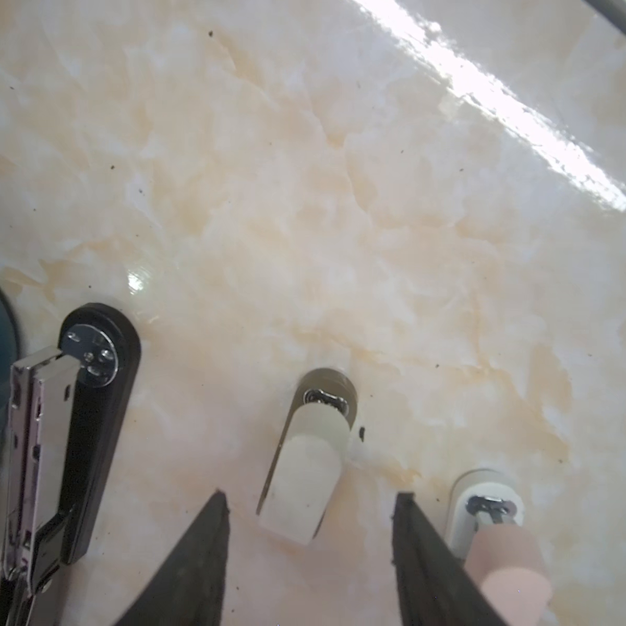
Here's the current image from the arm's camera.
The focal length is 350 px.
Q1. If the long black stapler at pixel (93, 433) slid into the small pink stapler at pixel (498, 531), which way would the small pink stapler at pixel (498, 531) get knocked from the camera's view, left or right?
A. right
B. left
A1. A.

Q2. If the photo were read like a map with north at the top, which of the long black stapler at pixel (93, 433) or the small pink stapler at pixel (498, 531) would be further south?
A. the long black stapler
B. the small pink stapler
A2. B.

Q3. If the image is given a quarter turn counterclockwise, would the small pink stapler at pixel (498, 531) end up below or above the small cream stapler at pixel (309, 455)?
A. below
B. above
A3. B.

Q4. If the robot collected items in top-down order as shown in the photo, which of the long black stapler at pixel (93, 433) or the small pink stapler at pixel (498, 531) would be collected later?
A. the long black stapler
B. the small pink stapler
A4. B.

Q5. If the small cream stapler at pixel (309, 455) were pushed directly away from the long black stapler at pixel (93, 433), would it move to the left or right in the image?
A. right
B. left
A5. A.

